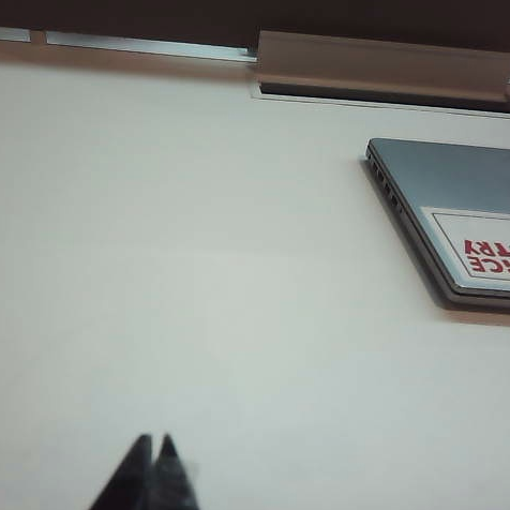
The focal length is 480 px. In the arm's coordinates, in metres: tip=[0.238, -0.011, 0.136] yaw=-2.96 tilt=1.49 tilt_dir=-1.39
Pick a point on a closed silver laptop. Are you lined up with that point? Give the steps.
Closed silver laptop: at (462, 197)
Where the gripper would land if lowered straight down: below the image
Gap right in the image ≈ 0.223 m
Gap up in the image ≈ 0.305 m
Image right, in the arm's axes = (cos(yaw), sin(yaw)) = (cos(-2.96), sin(-2.96)) = (-0.984, -0.181)
Image up, in the arm's axes = (-sin(yaw), cos(yaw)) = (0.181, -0.984)
Move = gap right × image right + gap up × image up = 0.223 × (-0.984, -0.181) + 0.305 × (0.181, -0.984) = (-0.164, -0.340) m
Goal = tip + move = (0.238, -0.011) + (-0.164, -0.340) = (0.074, -0.351) m
Distance to move = √((-0.164)² + (-0.340)²) = 0.377 m
Lined up (within 0.02 m)? 0.377 ≥ 0.02, so no
